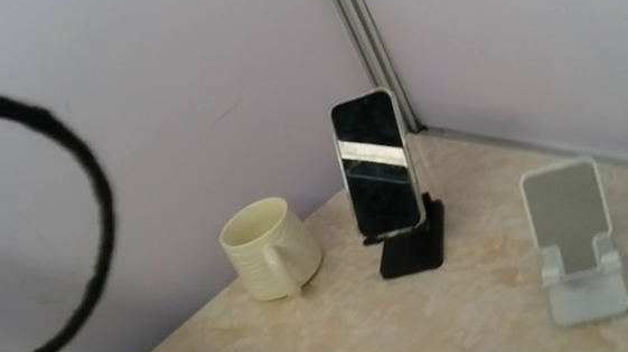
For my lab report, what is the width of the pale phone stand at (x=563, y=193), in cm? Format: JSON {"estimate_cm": 6.0}
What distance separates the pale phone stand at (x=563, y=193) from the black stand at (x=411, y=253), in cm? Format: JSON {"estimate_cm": 21.4}
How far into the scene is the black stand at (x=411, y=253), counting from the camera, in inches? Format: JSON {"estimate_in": 24.6}
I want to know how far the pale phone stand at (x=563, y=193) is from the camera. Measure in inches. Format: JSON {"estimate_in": 17.7}
